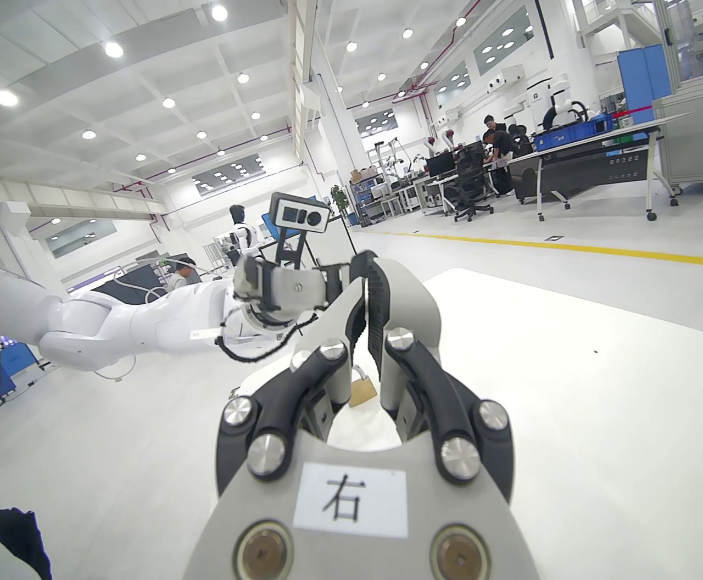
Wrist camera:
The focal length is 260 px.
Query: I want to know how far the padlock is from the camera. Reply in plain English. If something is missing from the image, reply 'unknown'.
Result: Approximately 0.39 metres.
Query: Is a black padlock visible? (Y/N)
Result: N
